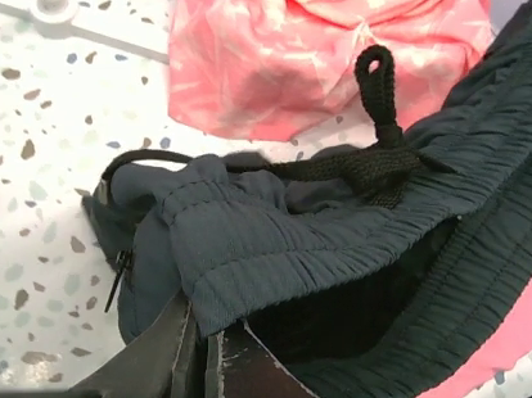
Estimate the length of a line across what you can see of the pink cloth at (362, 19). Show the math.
Real size ≈ 34.4 cm
Edges: (172, 19), (487, 19)
Size in pixels = 487 − 172 = 315 px
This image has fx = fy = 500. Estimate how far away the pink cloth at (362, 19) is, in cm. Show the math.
Depth = focal length × real size ÷ size in pixels = 500 × 34.4 ÷ 315 = 54.6 cm
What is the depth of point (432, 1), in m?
0.559
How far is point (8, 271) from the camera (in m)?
0.498
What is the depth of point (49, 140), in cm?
55.4
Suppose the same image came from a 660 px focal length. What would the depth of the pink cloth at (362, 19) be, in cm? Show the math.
Depth = focal length × real size ÷ size in pixels = 660 × 34.4 ÷ 315 = 72.1 cm
